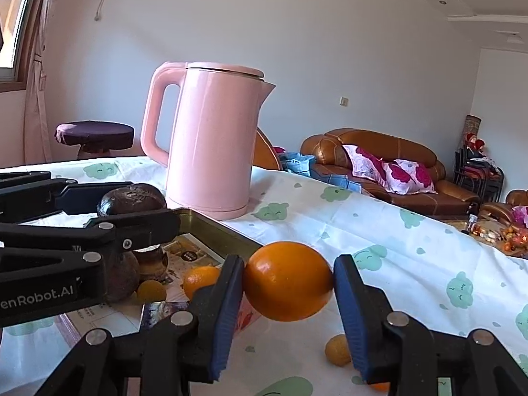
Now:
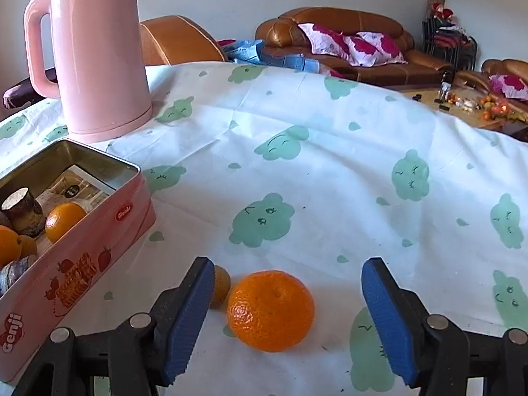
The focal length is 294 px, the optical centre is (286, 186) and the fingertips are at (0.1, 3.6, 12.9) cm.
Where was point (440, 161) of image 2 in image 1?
[481, 281]
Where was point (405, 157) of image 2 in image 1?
[456, 277]
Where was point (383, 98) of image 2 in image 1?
[443, 230]
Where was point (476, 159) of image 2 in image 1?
[508, 279]
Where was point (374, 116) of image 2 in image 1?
[436, 244]
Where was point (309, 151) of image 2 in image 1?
[388, 266]
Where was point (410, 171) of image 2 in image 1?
[459, 288]
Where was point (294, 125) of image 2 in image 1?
[375, 244]
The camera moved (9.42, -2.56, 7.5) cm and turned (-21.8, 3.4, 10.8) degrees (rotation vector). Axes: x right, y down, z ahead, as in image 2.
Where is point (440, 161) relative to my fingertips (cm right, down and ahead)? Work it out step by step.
In image 1: (481, 281)
Lens distortion: too large to triangulate
Depth ~ 29.0 cm
Right of the camera ~ 16.8 cm
Down from the camera ~ -2.8 cm
From the fingertips = (right, down, depth) - fingertips = (16.8, -2.8, 29.0) - (0.1, 3.6, 12.9) = (16.7, -6.4, 16.1) cm
If I closed now, would that point be between the fingertips? no
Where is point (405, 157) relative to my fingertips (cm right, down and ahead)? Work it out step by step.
In image 1: (456, 277)
Lens distortion: too large to triangulate
Depth ~ 30.4 cm
Right of the camera ~ 13.0 cm
Down from the camera ~ -3.2 cm
From the fingertips = (right, down, depth) - fingertips = (13.0, -3.2, 30.4) - (0.1, 3.6, 12.9) = (12.9, -6.8, 17.5) cm
If I closed now, would that point be between the fingertips? no
